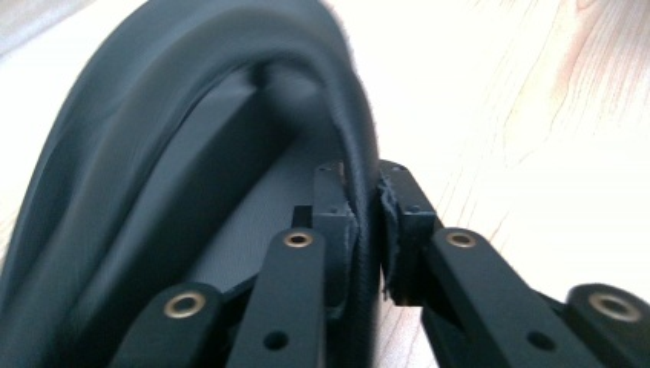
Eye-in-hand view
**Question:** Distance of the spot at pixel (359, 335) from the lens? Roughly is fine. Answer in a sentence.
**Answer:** The camera is 9 cm from the spot at pixel (359, 335).

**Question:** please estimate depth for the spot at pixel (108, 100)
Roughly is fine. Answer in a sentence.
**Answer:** The camera is 13 cm from the spot at pixel (108, 100).

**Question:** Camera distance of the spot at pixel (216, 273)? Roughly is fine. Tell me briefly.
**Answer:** 11 cm, roughly.

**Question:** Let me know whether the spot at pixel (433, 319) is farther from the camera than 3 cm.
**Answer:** yes

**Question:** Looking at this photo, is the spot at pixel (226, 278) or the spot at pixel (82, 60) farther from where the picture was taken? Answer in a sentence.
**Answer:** The spot at pixel (82, 60) is the farther one.

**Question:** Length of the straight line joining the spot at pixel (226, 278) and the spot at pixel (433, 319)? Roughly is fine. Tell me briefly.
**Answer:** Roughly 7 cm in a straight line.

